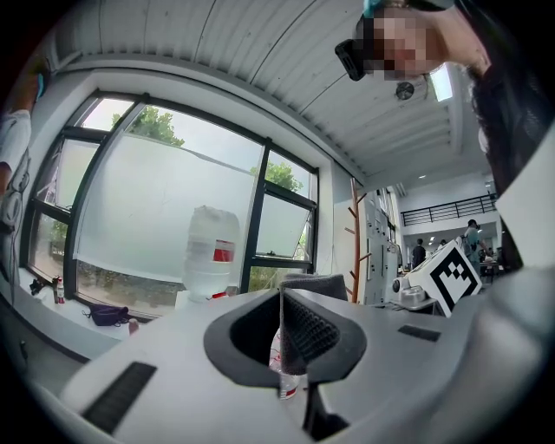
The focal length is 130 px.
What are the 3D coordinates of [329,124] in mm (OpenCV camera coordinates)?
(664, -1310, 1432)

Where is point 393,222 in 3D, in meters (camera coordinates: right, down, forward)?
(4.572, -0.041, 4.280)

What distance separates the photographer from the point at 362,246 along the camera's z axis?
1.18 m

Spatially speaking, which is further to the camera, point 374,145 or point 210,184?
point 374,145

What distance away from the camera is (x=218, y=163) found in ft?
4.04

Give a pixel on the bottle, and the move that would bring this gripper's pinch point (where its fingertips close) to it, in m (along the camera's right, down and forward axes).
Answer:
(208, 251), offset (-0.325, 0.076, 0.436)

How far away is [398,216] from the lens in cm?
420.4

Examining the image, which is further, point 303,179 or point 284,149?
point 303,179

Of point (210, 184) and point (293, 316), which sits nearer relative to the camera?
point (293, 316)

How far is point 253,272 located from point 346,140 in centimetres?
215.3

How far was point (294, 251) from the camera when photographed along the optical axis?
1.63 m

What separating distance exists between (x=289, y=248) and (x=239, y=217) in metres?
0.71

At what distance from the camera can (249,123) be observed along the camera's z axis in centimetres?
132.0

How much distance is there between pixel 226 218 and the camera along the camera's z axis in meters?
0.63

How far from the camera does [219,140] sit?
1263 mm

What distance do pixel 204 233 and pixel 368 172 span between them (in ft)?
9.05

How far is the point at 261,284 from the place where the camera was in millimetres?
1358

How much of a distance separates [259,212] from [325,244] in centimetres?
89.1
